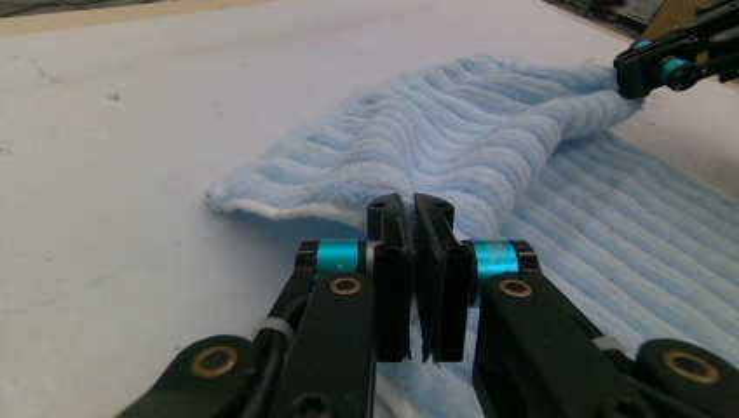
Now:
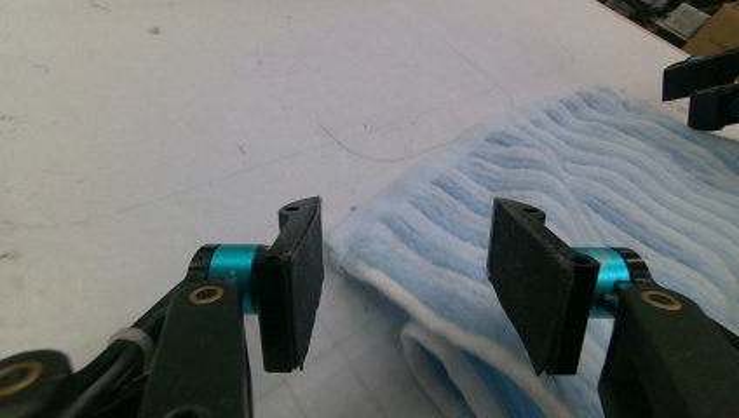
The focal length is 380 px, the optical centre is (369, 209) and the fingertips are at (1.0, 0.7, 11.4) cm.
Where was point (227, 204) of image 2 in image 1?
[196, 263]
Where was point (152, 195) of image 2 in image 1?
[121, 264]
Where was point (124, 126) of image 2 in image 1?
[89, 198]
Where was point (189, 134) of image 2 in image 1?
[154, 197]
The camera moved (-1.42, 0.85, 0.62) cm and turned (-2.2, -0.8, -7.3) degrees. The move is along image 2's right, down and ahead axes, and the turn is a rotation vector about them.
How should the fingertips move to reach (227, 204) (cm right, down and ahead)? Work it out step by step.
In image 1: (196, 263)
Lens distortion: small
With the camera's turn undone = (196, 263) rotated by (2.2, 0.8, 7.3) degrees = (198, 226)
Parallax in x = 198 − 227 = -29 px
Pixels from centre = 198 − 369 = -171 px
Depth = (focal length × move right − pixels from centre × move ahead) ÷ parallax = (380 × (-1.42) − (-171) × 0.62) ÷ (-29) = (-539.6 − (-106.02)) ÷ (-29) = -433.58 ÷ (-29) = 15.0 cm
Right of the camera = (x − centre x) × depth ÷ focal length = (227 − 369) × 15.0 ÷ 380 = -5.6 cm
Down from the camera = (y − centre y) × depth ÷ focal length = (204 − 209) × 15.0 ÷ 380 = -0.2 cm
Offset = (right, down, depth) − fingertips = (-5.6, -0.2, 15.0) − (1.0, 0.7, 11.4) = (-6.6, -0.9, 3.6) cm
Between the fingers? no
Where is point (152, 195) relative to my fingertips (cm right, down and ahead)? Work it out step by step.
In image 1: (121, 264)
Lens distortion: small
With the camera's turn undone = (121, 264) rotated by (2.2, 0.8, 7.3) degrees = (125, 218)
Parallax in x = 125 − 152 = -27 px
Pixels from centre = 125 − 369 = -244 px
Depth = (focal length × move right − pixels from centre × move ahead) ÷ parallax = (380 × (-1.42) − (-244) × 0.62) ÷ (-27) = (-539.6 − (-151.28)) ÷ (-27) = -388.32 ÷ (-27) = 14.4 cm
Right of the camera = (x − centre x) × depth ÷ focal length = (152 − 369) × 14.4 ÷ 380 = -8.2 cm
Down from the camera = (y − centre y) × depth ÷ focal length = (195 − 209) × 14.4 ÷ 380 = -0.5 cm
Offset = (right, down, depth) − fingertips = (-8.2, -0.5, 14.4) − (1.0, 0.7, 11.4) = (-9.2, -1.2, 3.0) cm
Between the fingers? no
